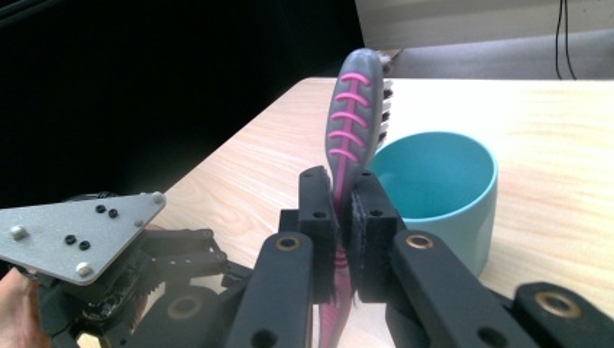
pixel of the teal cup	433,189
camera-to-spot at 500,16 distance (meters)	1.272
pixel of the toothbrush	354,122
measured depth of the spot at 543,183 (meters)	0.283
